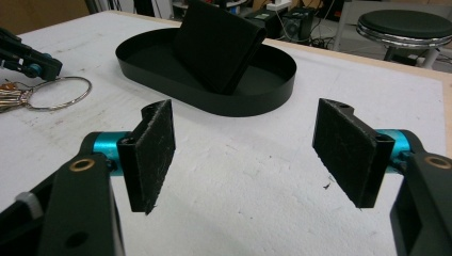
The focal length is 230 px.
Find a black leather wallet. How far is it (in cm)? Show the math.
Position in the image: (219, 40)
Endpoints: (199, 78), (230, 13)
Span in pixels = sqrt((230 - 199)^2 + (78 - 13)^2) = 72 px
Real span ≈ 9.5 cm
Distance from the camera = focal length * real span / span in pixels = 230 * 9.5 / 72 = 30.3 cm
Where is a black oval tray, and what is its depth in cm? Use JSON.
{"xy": [261, 99], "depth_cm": 26.2}
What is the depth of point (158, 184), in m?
0.091
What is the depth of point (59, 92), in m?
0.332
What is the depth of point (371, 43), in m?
2.014
